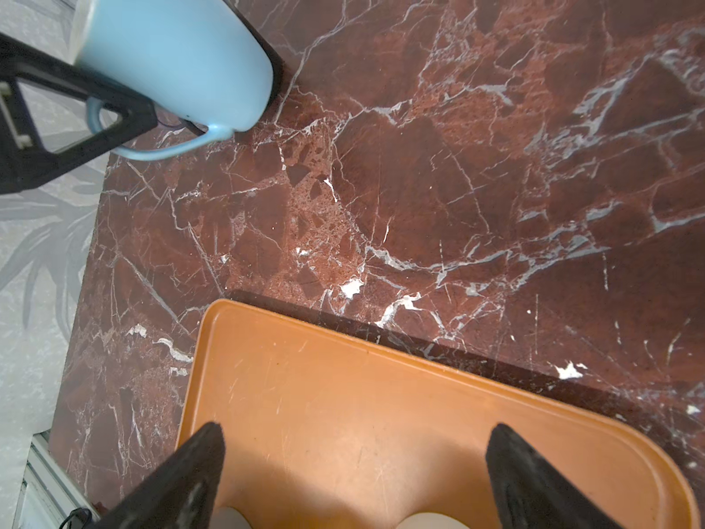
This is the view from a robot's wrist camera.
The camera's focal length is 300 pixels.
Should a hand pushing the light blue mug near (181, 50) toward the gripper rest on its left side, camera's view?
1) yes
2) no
1
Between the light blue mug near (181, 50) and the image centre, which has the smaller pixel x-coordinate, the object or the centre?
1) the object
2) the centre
1
